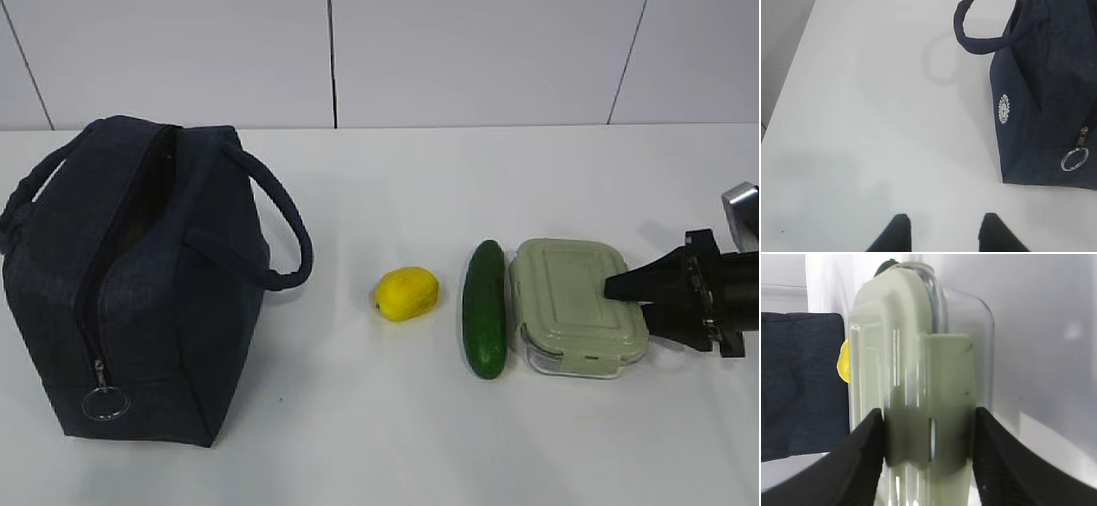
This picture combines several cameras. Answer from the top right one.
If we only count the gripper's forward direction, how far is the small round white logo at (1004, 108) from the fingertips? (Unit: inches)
11.2 in
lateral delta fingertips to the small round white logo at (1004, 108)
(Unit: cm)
7.3 cm to the right
